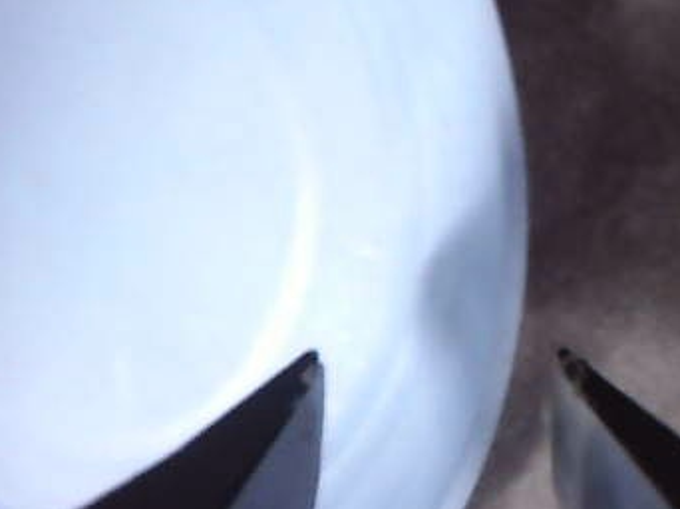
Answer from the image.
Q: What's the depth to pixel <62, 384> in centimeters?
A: approx. 18.6 cm
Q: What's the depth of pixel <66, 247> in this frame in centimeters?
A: approx. 17.8 cm
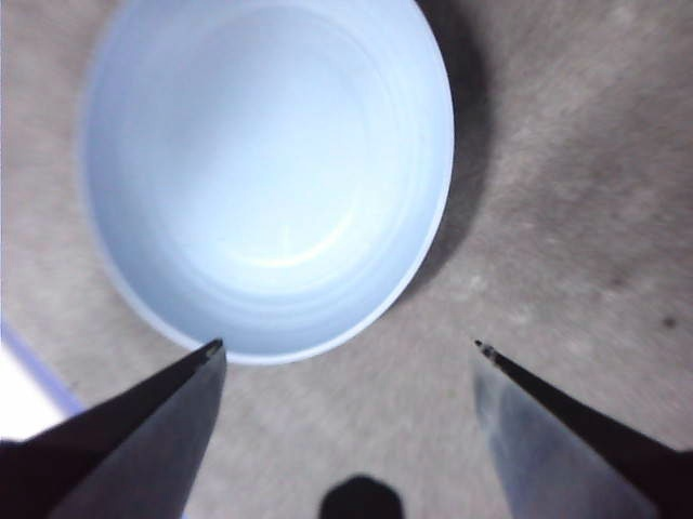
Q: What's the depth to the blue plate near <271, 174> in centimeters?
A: approx. 24.7 cm
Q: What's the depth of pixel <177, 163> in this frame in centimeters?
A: approx. 26.5 cm
